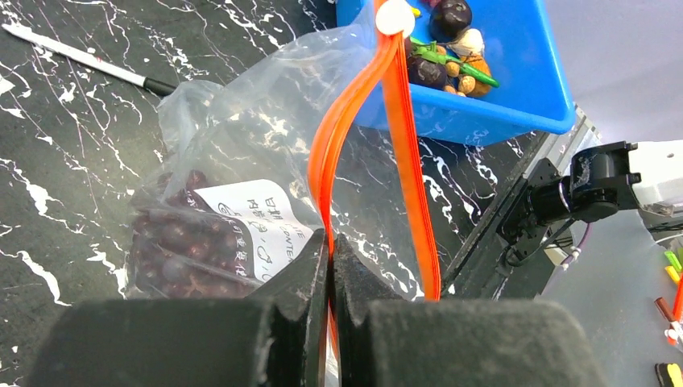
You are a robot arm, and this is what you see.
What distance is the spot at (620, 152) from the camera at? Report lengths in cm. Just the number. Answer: 42.1
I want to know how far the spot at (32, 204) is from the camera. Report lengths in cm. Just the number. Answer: 28.7
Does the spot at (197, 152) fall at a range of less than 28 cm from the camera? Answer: no
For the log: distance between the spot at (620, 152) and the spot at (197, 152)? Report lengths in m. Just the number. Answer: 0.494
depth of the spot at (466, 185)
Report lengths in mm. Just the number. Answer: 506
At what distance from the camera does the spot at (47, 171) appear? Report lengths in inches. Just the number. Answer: 11.7
